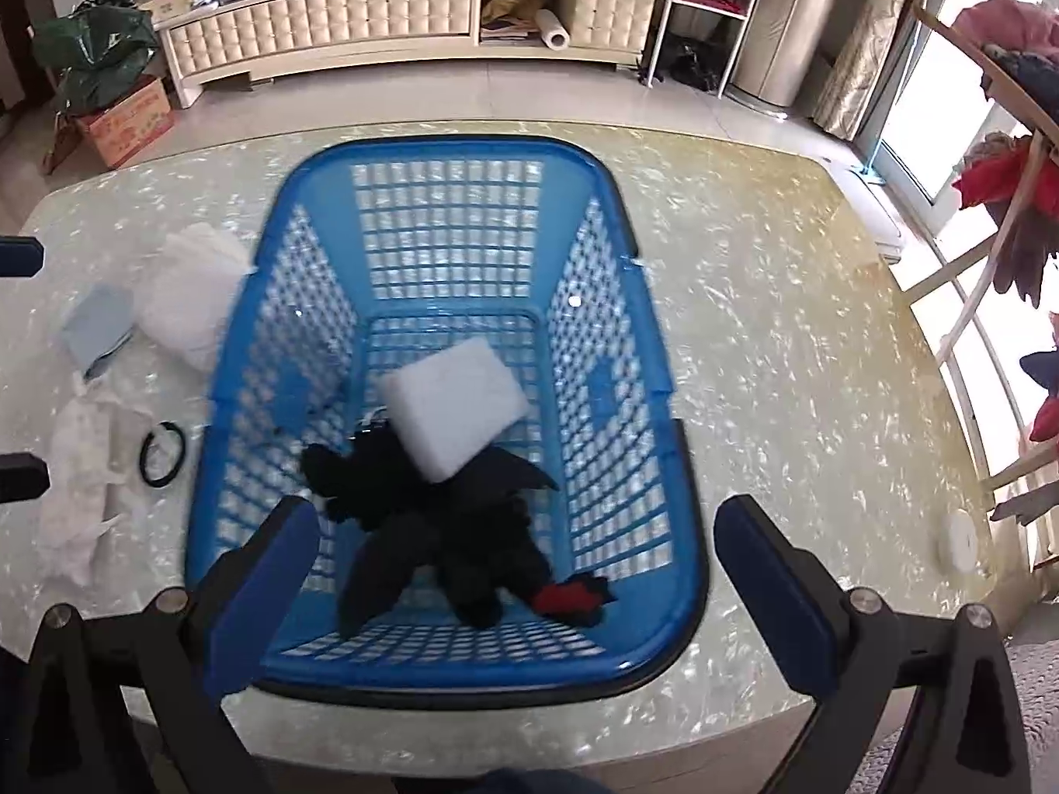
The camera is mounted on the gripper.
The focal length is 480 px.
**What's the camera depth reading for the white textured towel at (451, 402)?**
0.246 meters.

**Give your best guess for how wide the white textured towel at (451, 402) is.**
0.056 meters.

**What is the distance between the blue plastic basket at (399, 247) and the white textured towel at (451, 402), measured point to point?**
0.121 meters.

